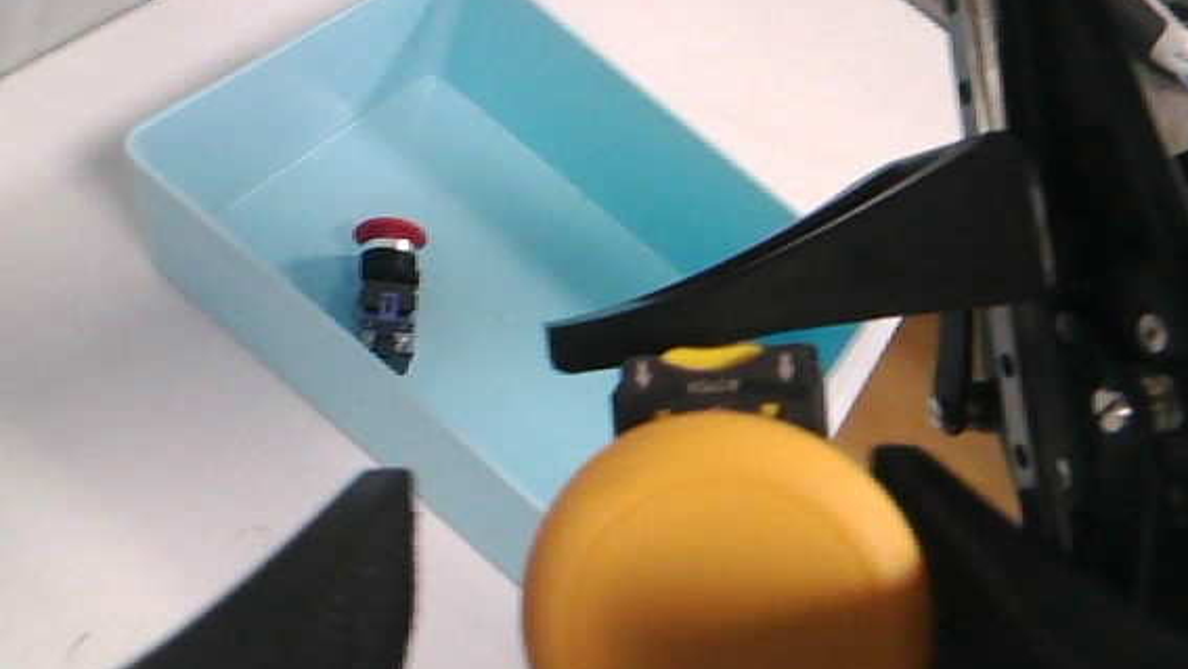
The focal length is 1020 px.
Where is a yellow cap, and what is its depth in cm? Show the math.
Location: (723, 596)
Edge pixels: (524, 602), (929, 602)
Size in the image = 929 − 524 = 405 px
Physical size ≈ 3.7 cm
Depth = focal length × physical size ÷ size in the image = 1020 × 3.7 ÷ 405 = 9.3 cm
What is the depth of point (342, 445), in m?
0.514
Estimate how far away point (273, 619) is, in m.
0.081
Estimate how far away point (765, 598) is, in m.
0.090
